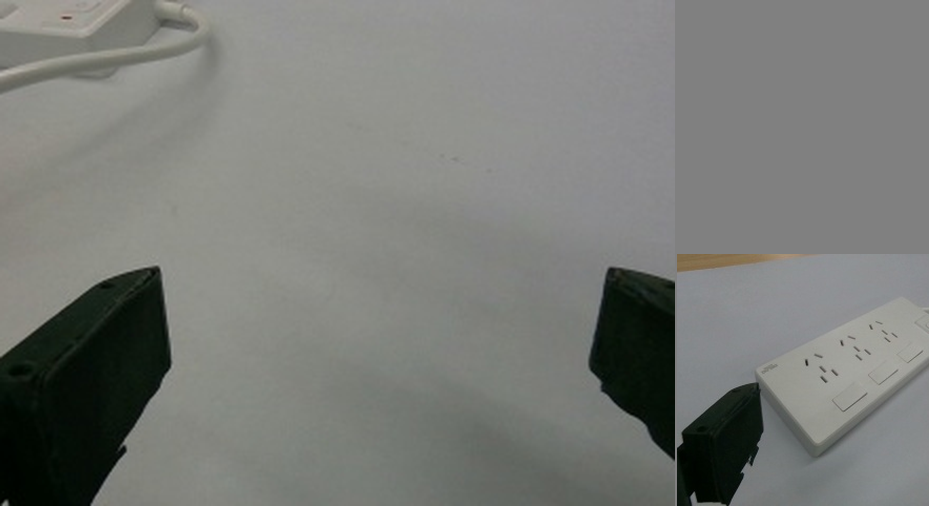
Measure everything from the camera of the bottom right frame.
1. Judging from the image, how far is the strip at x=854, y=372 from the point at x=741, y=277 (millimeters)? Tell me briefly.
distance from the strip at x=854, y=372 to the point at x=741, y=277 is roughly 216 mm
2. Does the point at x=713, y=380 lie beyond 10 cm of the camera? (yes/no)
Yes.
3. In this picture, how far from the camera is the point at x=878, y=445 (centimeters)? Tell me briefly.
Looking through the camera, the point at x=878, y=445 is about 18.8 cm away.
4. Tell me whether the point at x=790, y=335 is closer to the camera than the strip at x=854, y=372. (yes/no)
No.
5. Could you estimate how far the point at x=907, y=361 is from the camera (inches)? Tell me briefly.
From the viewpoint of this photo, the point at x=907, y=361 is 8.4 in away.
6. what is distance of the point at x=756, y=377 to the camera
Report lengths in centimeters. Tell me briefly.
The distance between the lens and the point at x=756, y=377 is 19.9 cm.
